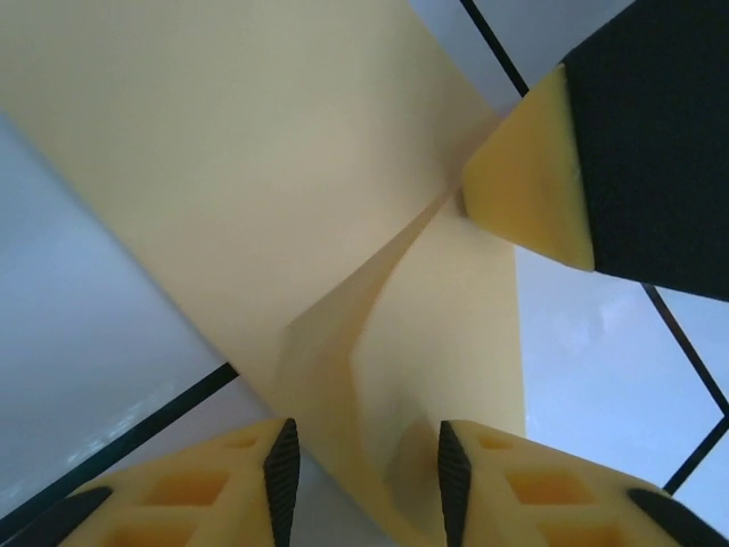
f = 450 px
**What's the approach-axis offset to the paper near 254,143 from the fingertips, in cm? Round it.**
4 cm

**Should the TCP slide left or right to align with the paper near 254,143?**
left

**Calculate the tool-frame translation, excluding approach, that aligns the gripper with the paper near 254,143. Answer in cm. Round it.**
3 cm left / 5 cm up

